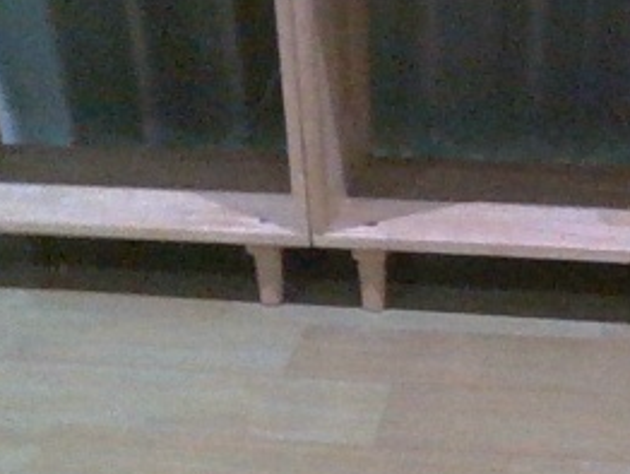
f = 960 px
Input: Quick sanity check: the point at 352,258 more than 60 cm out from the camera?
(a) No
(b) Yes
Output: (b)
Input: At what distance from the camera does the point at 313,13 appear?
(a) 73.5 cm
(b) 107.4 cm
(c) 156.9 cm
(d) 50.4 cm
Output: (b)
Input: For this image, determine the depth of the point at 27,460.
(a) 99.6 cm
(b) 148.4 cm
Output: (a)
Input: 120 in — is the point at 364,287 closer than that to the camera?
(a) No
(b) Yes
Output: (b)
